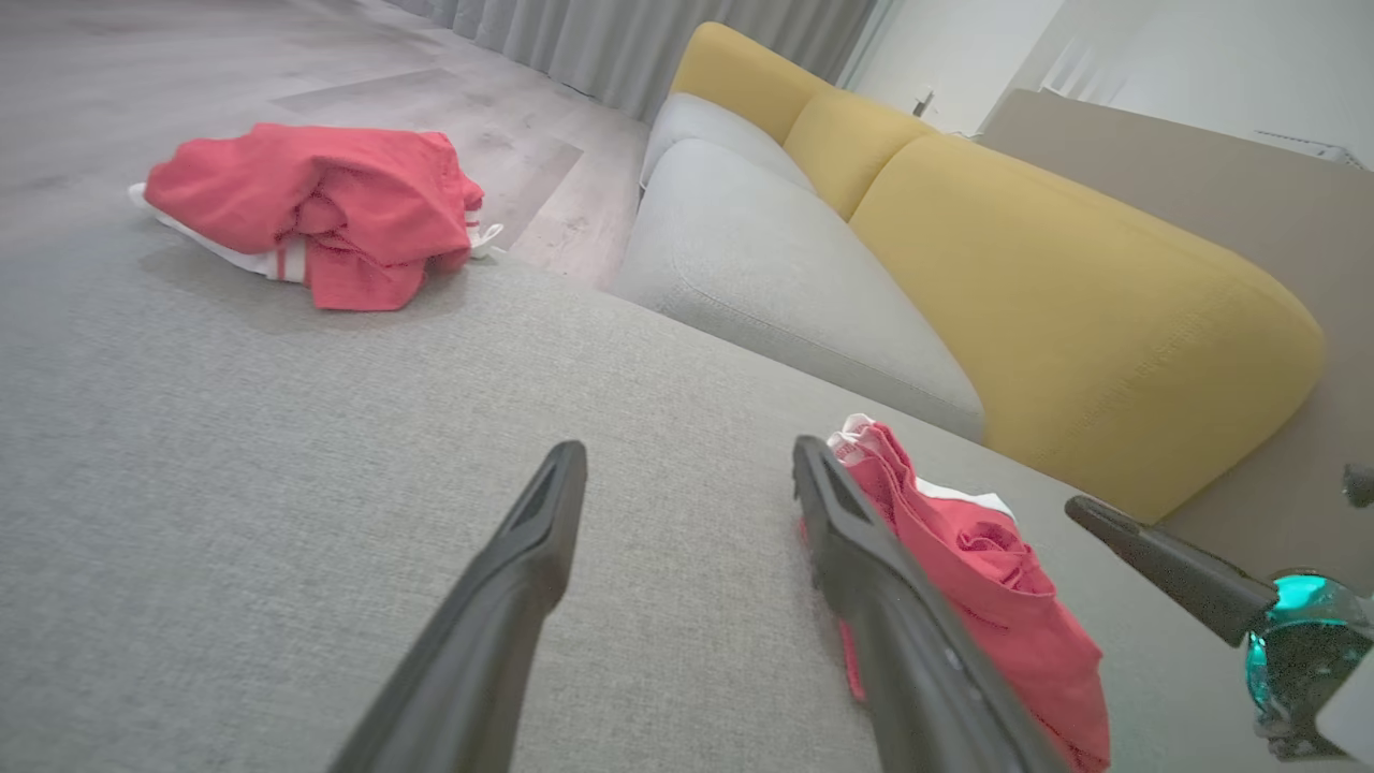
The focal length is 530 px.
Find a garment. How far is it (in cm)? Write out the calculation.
Position in the image: (331, 207)
Edge pixels: (302, 281), (310, 127)
Size in pixels = sqrt((310 - 302)^2 + (281 - 127)^2) = 154 px
Actual size: about 8.1 cm
Distance = focal length * actual size / size in pixels = 530 * 8.1 / 154 = 27.9 cm
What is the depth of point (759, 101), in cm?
257.1
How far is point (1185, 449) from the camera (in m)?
0.72
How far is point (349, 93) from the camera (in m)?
1.59
